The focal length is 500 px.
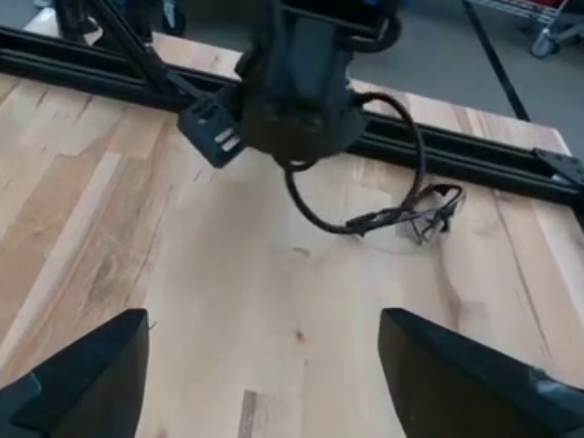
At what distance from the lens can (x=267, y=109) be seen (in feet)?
1.033

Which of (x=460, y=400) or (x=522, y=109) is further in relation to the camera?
(x=522, y=109)

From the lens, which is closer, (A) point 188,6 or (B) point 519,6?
(A) point 188,6

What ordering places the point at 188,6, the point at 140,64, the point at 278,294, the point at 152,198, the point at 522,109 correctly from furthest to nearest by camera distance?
the point at 522,109 → the point at 188,6 → the point at 140,64 → the point at 152,198 → the point at 278,294

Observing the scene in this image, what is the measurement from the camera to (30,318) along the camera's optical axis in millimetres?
348

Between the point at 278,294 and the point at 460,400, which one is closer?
the point at 460,400

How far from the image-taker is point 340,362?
400 millimetres

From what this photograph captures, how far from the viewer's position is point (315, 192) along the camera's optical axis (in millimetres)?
544

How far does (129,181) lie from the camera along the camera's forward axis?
47.9 cm

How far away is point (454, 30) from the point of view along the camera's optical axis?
339.1 centimetres

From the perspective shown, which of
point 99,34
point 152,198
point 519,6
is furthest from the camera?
point 519,6

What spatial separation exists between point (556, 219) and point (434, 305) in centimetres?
24.7

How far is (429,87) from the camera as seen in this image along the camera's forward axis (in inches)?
107.11

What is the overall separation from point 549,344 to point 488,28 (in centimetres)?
353.1

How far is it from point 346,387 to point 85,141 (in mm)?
352

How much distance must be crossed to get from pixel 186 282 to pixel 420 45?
2.974 metres

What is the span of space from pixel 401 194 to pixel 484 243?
9.8cm

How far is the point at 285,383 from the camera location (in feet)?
1.223

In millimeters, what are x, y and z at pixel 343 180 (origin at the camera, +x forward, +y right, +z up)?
(573, 54, 42)

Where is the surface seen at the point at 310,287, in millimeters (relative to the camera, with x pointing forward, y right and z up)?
(448, 15, -60)

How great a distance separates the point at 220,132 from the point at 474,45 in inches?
127.88

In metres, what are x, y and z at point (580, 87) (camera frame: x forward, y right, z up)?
(3.214, 1.647, 0.758)

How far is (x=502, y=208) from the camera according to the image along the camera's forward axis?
0.616 metres
